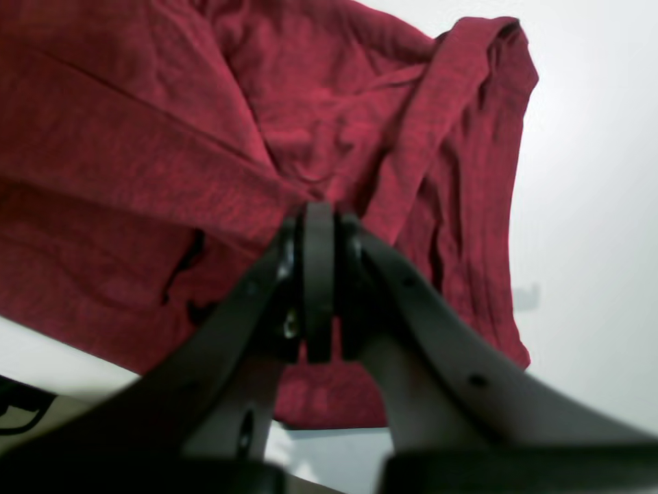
Now determine: the surface at (526, 188) or the surface at (85, 252), which is farther from the camera? the surface at (526, 188)
Report the point-to-point distance between the surface at (85, 252) and the surface at (526, 188). 237 millimeters
How far from the camera would you say the surface at (568, 154) is? 220 millimeters
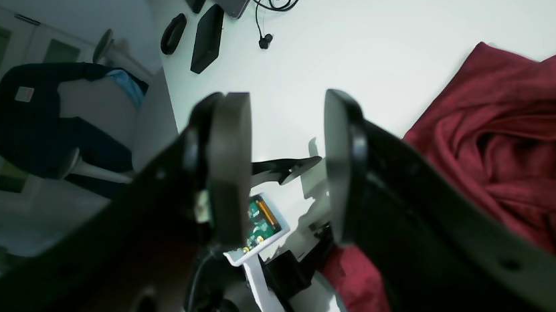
Now determine: the surface at (421, 63) or the surface at (311, 19), which is farther from the camera? the surface at (311, 19)
Report the point-to-point distance between the surface at (326, 266) and the surface at (407, 77). 182 millimeters
How far from the camera would you say the surface at (359, 65) is? 380 millimeters
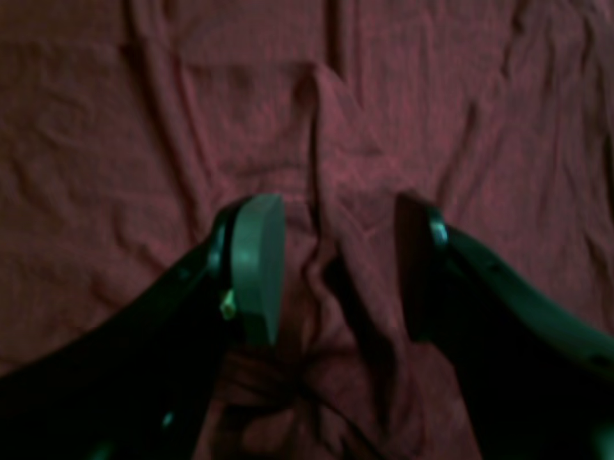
Report the point-to-point distance between the surface at (64, 137) and the surface at (563, 284). 254 millimeters
How far from the camera would you say the surface at (7, 191) is? 166 millimeters
